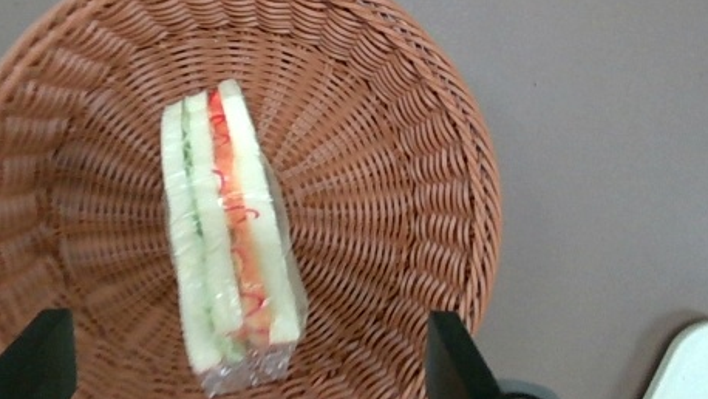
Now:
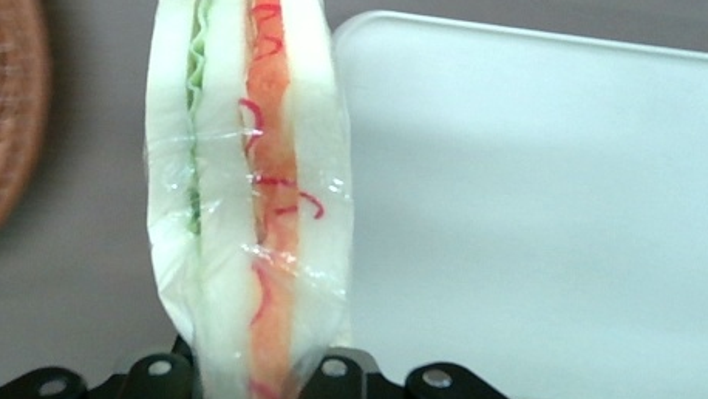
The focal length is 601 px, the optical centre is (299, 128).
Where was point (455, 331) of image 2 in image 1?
out of view
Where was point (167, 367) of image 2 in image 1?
on the gripper
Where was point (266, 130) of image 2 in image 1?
out of view
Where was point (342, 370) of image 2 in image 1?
on the gripper
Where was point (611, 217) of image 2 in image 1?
out of view
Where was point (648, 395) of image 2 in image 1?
out of view
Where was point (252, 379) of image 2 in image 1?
out of view
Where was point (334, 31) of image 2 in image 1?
[678, 323]
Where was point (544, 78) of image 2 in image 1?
out of view
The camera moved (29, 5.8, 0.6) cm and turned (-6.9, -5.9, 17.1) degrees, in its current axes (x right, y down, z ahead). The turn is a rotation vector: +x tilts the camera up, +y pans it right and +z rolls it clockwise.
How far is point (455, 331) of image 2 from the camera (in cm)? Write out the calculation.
In image 1: out of view, so can't triangulate
Estimated depth ~ 40.0 cm
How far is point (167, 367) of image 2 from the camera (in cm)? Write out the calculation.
In image 1: it moves with the camera, so can't triangulate
Estimated depth ~ 11.9 cm
